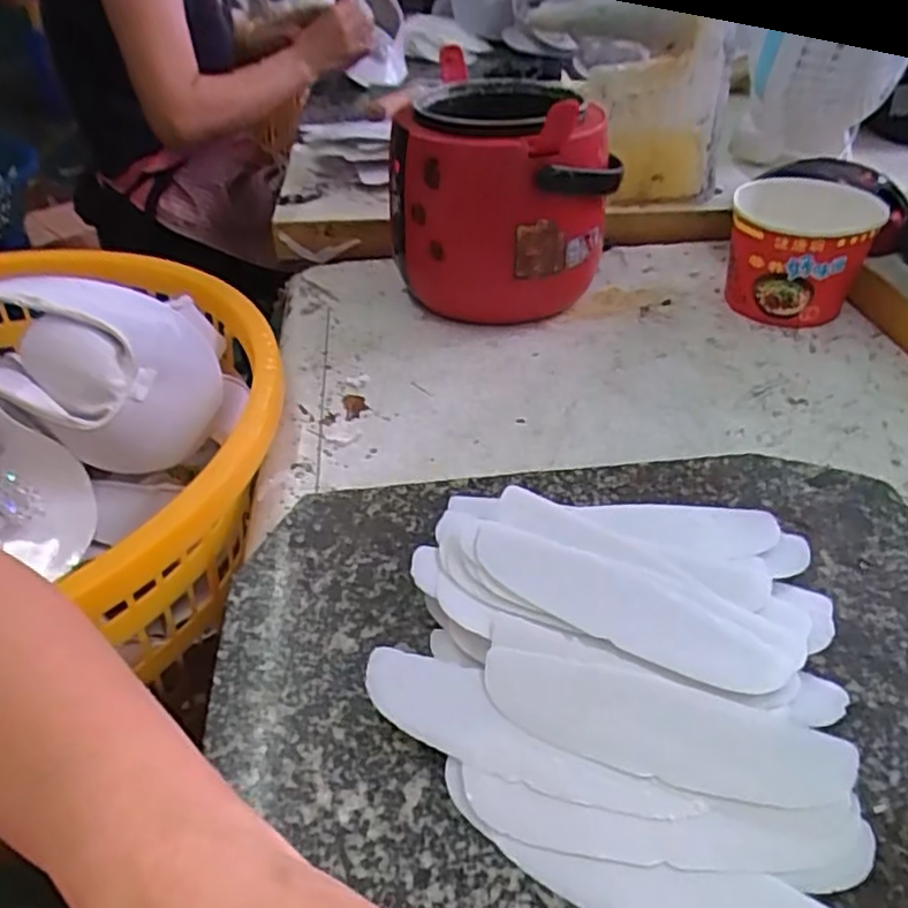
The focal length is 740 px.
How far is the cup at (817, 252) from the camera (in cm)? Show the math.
Endpoints: (731, 218), (889, 218)
Real size ≈ 13.7 cm
Apparent size = 889 - 731 = 158 px
Distance from the camera = focal length · real size / apparent size = 740 · 13.7 / 158 = 64.2 cm
